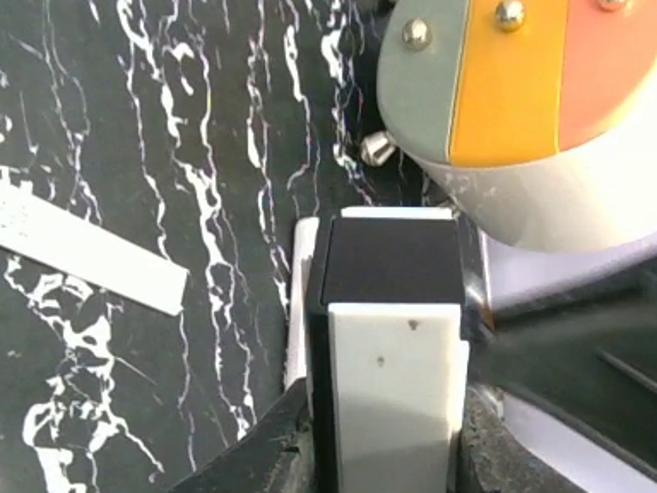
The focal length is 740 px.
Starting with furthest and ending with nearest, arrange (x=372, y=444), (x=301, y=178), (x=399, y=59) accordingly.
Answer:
(x=399, y=59) > (x=301, y=178) > (x=372, y=444)

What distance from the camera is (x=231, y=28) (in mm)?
504

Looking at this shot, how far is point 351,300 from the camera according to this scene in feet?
0.332

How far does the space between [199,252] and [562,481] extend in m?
0.390

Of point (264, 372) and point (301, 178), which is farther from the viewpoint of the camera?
point (301, 178)

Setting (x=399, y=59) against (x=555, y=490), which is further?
(x=399, y=59)

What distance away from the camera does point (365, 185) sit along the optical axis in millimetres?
619

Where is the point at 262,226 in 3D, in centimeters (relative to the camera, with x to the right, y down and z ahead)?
(-4.3, -1.2, 51.2)

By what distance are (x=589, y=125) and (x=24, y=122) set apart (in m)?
0.336

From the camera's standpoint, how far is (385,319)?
0.328 feet

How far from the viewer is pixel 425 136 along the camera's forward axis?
1.820ft

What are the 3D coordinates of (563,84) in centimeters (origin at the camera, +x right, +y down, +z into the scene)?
(16.2, -11.0, 50.3)

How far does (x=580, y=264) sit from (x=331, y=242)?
2.440 feet

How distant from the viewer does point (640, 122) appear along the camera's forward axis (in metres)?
0.485

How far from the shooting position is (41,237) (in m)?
0.376

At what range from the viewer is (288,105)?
1.786 ft

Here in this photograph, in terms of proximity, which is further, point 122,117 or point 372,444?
point 122,117

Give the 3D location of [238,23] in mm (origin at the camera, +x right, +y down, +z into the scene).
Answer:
(-58, -146, 508)

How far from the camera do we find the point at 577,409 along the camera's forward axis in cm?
20.6

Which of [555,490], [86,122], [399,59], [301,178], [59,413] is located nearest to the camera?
[555,490]

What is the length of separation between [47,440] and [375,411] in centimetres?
30.6

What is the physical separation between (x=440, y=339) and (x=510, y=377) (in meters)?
0.112

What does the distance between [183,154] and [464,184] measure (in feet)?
0.711
